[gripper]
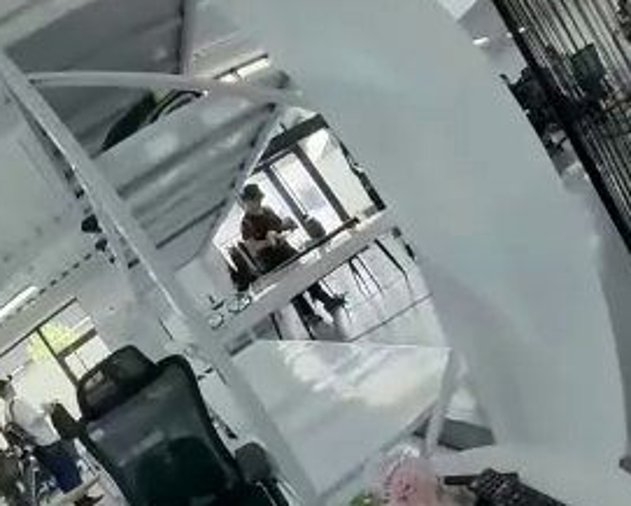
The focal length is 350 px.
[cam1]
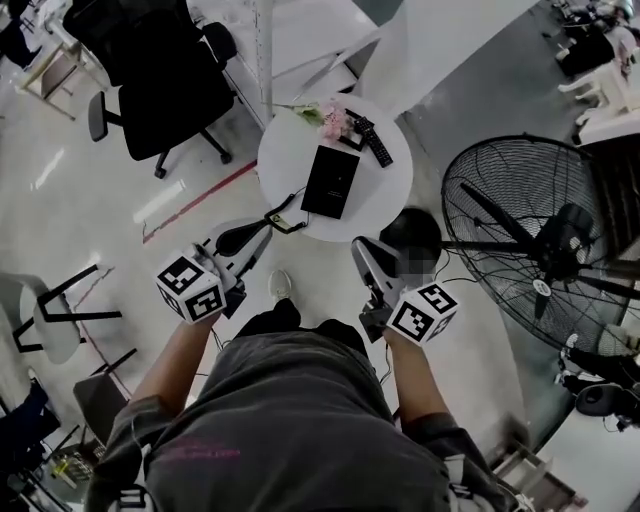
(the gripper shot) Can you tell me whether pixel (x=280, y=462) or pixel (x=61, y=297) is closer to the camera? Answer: pixel (x=280, y=462)
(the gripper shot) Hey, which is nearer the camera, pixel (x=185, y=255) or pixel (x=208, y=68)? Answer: pixel (x=185, y=255)
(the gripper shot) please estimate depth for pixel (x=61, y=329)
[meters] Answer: about 3.32 meters
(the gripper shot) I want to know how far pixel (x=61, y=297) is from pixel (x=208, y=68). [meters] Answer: about 3.17 meters
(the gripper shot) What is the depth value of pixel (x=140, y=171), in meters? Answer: about 0.84 meters
